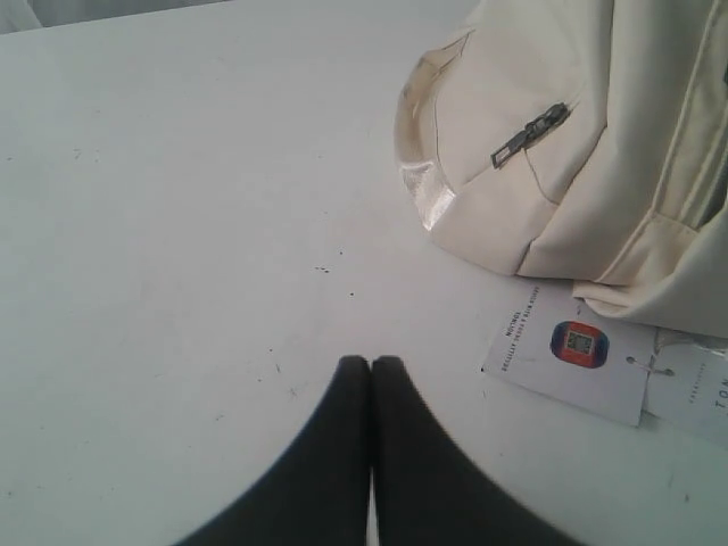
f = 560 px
whats closer to the camera the surface at [382, 419] or the surface at [564, 208]
the surface at [382, 419]
what is distance of the surface at [299, 300] to the camera
~31.1 cm
Of the surface at [193, 425] and the surface at [72, 295], which lies nearer to the camera?
the surface at [193, 425]
How much larger is the depth of the surface at [220, 174] than that of the surface at [693, 503]?
~20.1 cm
